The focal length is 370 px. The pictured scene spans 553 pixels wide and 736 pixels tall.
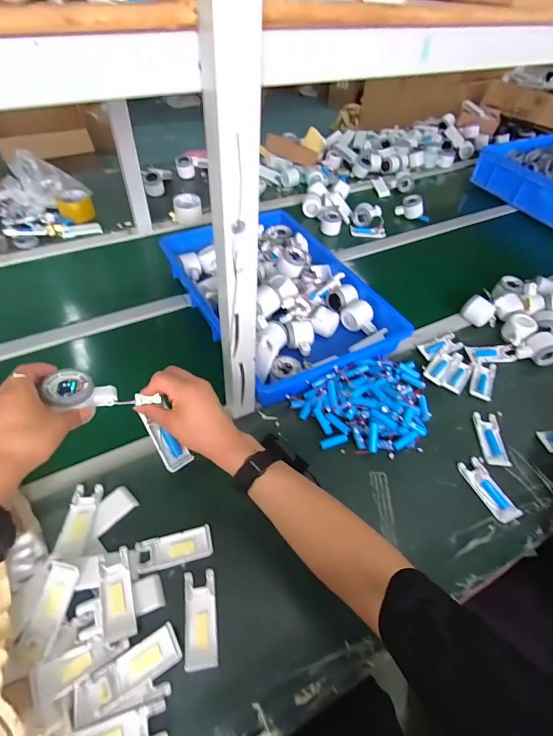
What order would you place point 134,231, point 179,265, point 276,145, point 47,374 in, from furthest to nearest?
point 276,145, point 134,231, point 179,265, point 47,374

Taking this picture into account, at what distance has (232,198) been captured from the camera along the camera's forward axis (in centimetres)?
37.9

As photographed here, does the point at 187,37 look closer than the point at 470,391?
Yes

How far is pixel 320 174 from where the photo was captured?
1.356m

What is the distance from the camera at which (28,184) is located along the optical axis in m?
1.149

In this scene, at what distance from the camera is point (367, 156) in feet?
4.824

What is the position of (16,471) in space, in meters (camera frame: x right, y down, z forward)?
(-0.240, 0.095, 0.346)

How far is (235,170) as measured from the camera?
36.0 centimetres

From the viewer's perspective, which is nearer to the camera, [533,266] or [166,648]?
[166,648]

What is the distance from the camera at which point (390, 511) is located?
1.982 ft

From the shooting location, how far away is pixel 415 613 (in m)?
0.343

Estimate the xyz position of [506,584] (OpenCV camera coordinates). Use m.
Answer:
(0.442, 0.415, 0.722)

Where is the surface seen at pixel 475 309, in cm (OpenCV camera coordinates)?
(47.0, -13.8, 88.5)

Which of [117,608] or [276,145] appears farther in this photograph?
[276,145]

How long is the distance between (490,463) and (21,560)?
29.12 inches

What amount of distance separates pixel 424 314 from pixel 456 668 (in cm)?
118.9

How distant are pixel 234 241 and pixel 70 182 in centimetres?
113.0

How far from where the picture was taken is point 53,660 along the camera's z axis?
452 millimetres

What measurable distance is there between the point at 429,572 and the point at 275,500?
0.990 feet

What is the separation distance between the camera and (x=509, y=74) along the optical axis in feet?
6.503

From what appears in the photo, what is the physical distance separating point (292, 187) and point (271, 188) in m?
0.079

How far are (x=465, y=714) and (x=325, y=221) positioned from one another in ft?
3.707

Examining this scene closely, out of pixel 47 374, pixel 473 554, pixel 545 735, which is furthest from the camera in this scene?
pixel 473 554
